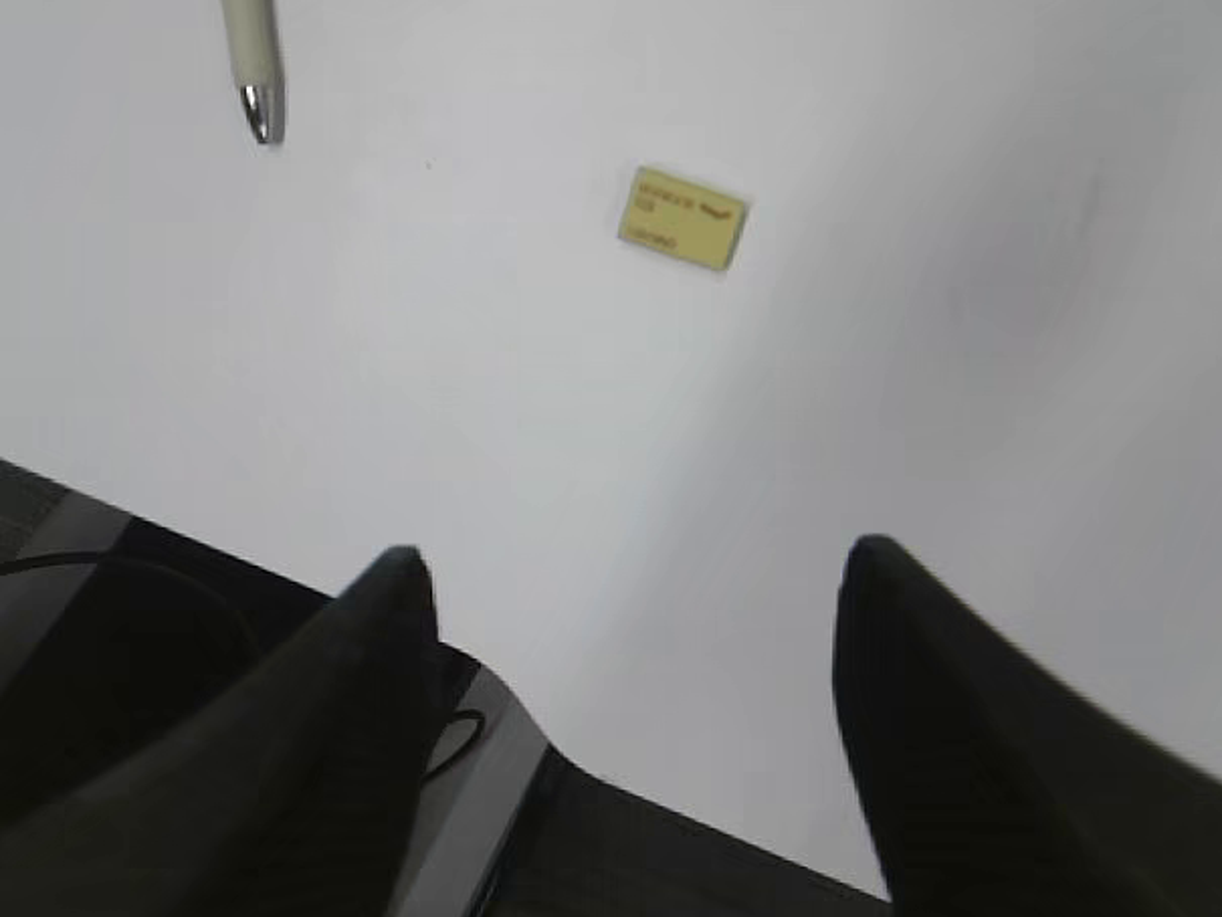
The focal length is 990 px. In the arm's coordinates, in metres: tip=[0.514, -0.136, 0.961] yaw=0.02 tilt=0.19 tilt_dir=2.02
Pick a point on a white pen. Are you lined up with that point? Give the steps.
White pen: at (245, 19)
Going straight down, the gripper lands at: (678, 347)
Error right in the image ≈ -0.117 m
Error up in the image ≈ 0.090 m
Image right, in the arm's axes = (cos(yaw), sin(yaw)) = (cos(0.02), sin(0.02)) = (1.000, 0.020)
Image up, in the arm's axes = (-sin(yaw), cos(yaw)) = (-0.020, 1.000)
Move = error right × image right + error up × image up = -0.117 × (1.000, 0.020) + 0.090 × (-0.020, 1.000) = (-0.119, 0.088) m
Goal = tip + move = (0.514, -0.136) + (-0.119, 0.088) = (0.395, -0.048) m
Distance to move = √((-0.119)² + 0.088²) = 0.148 m
Lined up (within 0.02 m)? 0.148 ≥ 0.02, so no
